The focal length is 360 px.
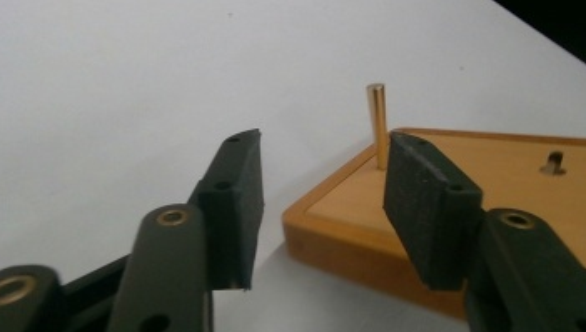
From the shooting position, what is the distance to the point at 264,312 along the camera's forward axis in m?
0.149

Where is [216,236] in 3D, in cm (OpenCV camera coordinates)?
(-1.8, 1.6, 8.5)

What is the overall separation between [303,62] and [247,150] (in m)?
0.171

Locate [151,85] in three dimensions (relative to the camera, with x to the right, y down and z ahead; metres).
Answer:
(-0.079, -0.045, 0.203)

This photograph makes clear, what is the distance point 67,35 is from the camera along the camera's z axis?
208 mm

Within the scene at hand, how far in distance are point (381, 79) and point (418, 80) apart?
0.118ft

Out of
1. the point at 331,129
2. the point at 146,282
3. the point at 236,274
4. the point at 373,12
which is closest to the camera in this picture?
the point at 146,282

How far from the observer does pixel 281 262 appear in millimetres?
164

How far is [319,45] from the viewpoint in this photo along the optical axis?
27.6 cm

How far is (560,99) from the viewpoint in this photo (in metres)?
0.343

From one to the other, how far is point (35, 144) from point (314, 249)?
13.2 cm

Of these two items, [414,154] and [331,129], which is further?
[331,129]

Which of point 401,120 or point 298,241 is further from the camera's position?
point 401,120

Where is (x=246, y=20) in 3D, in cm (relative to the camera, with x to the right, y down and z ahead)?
(-3.4, -10.6, 26.7)

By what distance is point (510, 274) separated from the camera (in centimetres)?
6.1

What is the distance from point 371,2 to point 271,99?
0.608 feet

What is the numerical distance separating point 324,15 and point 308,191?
0.180 m

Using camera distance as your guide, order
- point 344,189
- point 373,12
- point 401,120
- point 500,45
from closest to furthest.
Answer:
point 344,189 → point 401,120 → point 373,12 → point 500,45

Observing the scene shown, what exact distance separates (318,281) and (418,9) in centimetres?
31.4

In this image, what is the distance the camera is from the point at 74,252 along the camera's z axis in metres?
0.141

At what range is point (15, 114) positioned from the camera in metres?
0.169

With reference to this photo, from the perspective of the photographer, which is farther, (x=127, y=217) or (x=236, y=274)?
(x=127, y=217)

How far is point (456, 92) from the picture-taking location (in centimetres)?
29.5
